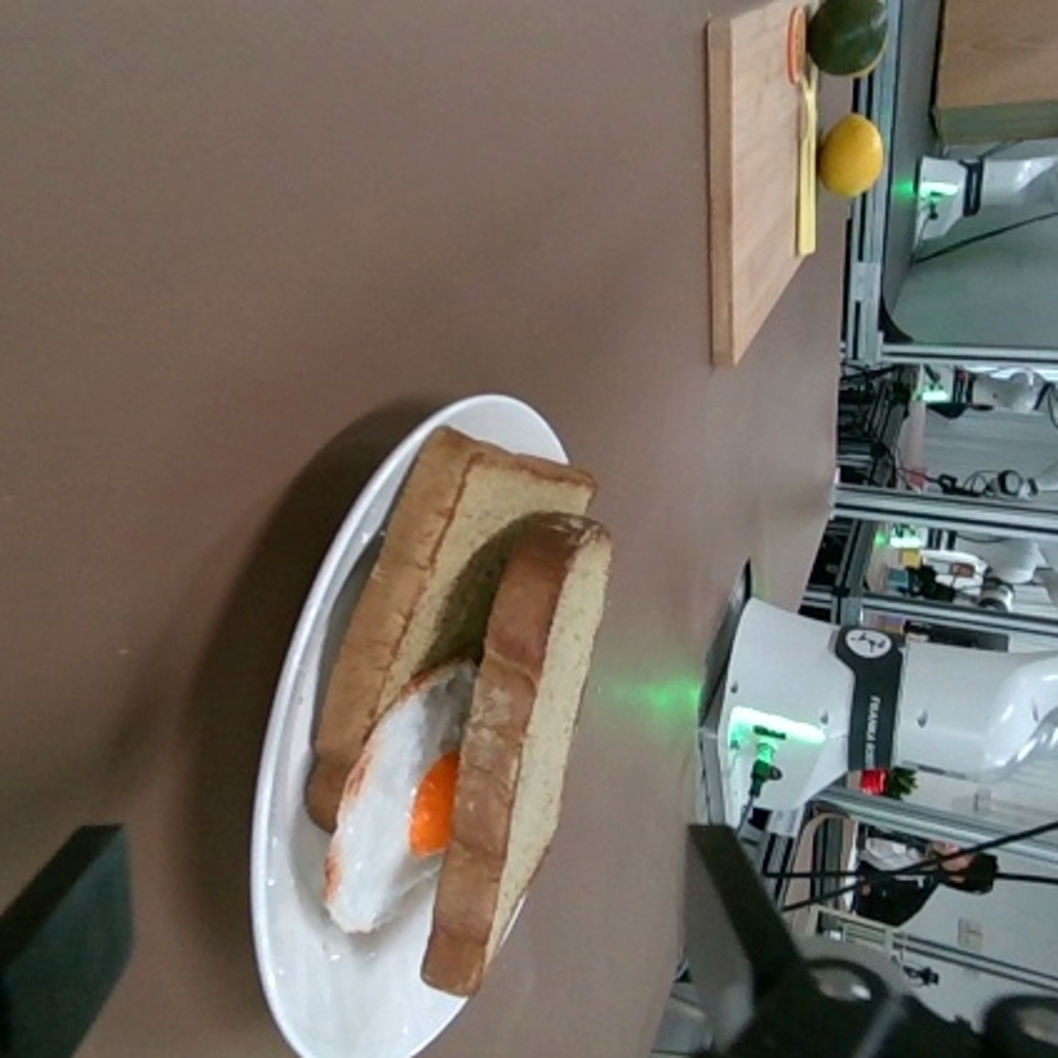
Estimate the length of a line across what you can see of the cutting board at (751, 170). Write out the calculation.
Real span: about 25.4 cm
Opposite edges: (739, 358), (763, 6)
Span in the image = sqrt((763 - 739)^2 + (358 - 6)^2) = 353 px
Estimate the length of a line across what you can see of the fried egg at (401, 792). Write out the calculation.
Real span: about 8.8 cm
Opposite edges: (367, 931), (432, 669)
Span in the image = sqrt((432 - 367)^2 + (931 - 669)^2) = 270 px
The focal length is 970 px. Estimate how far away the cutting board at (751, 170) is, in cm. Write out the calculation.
Distance = focal length * real span / span in the image = 970 * 25.4 / 353 = 69.8 cm
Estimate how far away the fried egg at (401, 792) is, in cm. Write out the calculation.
Distance = focal length * real span / span in the image = 970 * 8.8 / 270 = 31.6 cm
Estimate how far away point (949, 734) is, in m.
0.79
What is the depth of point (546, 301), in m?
0.45
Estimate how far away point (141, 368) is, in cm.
23.3
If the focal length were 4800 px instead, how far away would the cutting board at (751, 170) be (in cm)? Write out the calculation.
Distance = focal length * real span / span in the image = 4800 * 25.4 / 353 = 345.4 cm
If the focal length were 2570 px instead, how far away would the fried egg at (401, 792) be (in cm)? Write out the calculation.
Distance = focal length * real span / span in the image = 2570 * 8.8 / 270 = 83.8 cm
